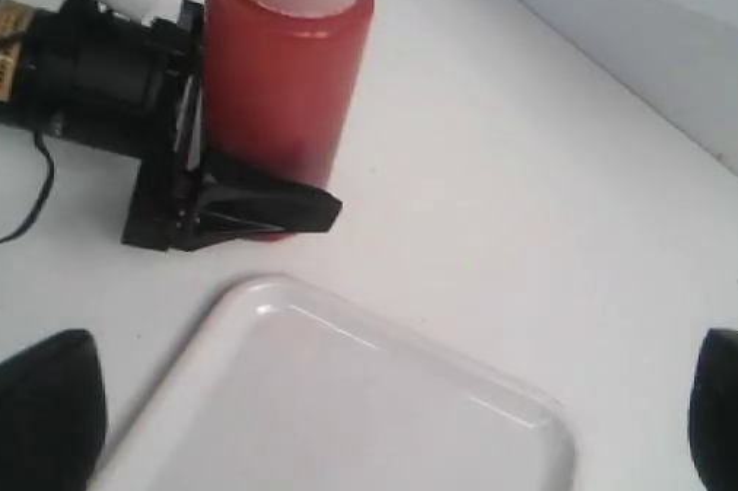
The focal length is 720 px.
the bottle at (x=286, y=72) from gripper fingertips (centimeters) ... 19.7
